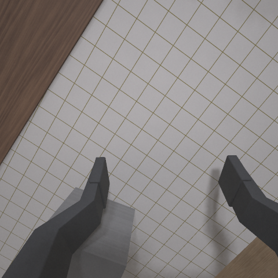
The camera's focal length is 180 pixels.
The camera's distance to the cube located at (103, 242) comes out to 10.0 cm.
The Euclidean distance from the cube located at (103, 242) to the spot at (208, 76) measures 11.4 cm.
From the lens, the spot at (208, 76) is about 11.2 cm away.
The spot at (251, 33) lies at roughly 10.5 cm from the camera.
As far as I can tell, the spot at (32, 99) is 12.2 cm from the camera.
